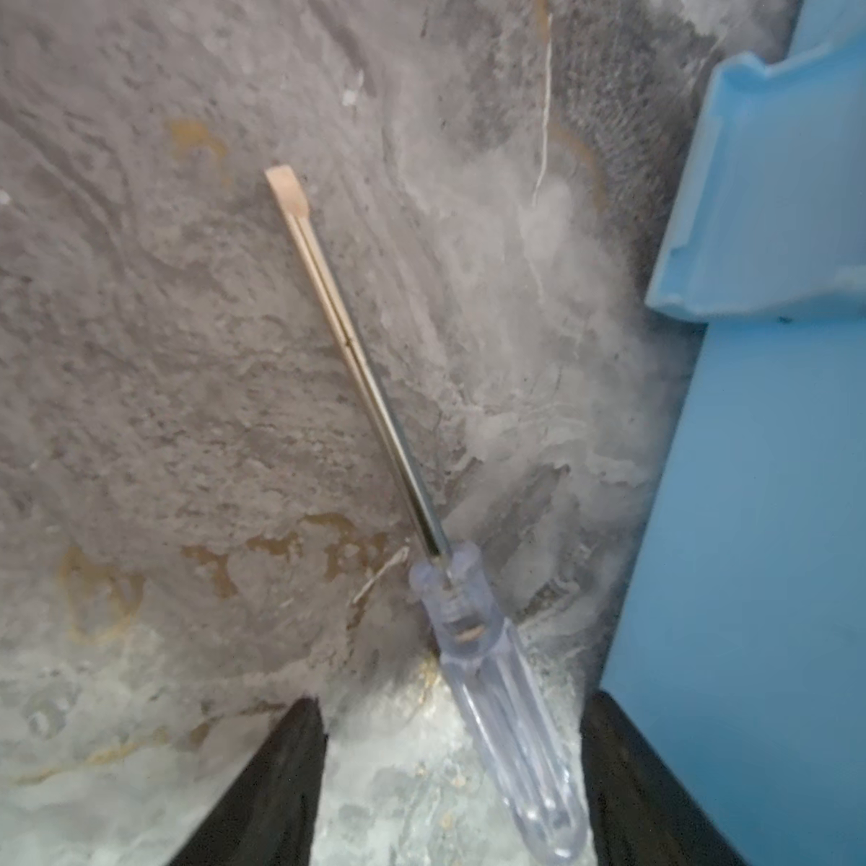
whats the distance to the screwdriver from the gripper fingers
A) 2.7 cm
B) 1.4 cm

B)

